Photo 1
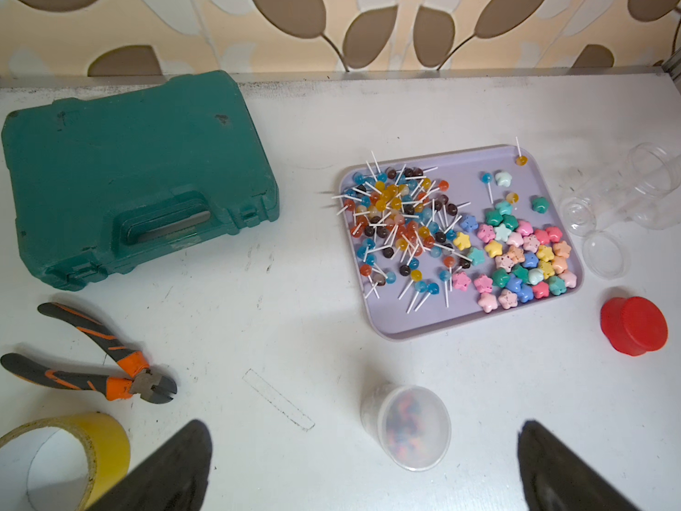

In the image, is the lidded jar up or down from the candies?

Down.

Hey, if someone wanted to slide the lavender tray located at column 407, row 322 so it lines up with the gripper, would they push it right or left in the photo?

Left.

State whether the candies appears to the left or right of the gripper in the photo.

Right.

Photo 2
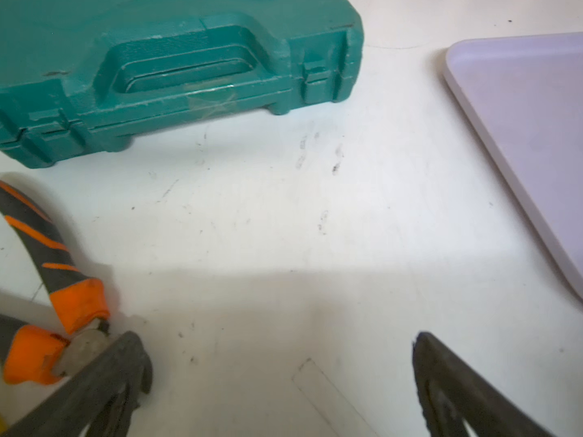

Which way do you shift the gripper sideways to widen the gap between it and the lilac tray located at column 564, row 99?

Left.

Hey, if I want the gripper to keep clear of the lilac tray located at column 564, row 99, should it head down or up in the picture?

Down.

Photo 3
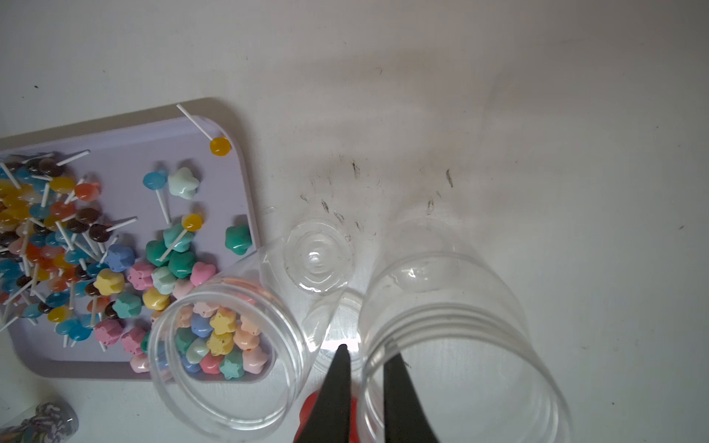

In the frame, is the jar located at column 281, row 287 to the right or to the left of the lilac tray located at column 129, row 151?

Right.

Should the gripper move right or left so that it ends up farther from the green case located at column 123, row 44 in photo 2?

Right.

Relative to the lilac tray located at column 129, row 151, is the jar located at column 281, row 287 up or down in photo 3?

Down.

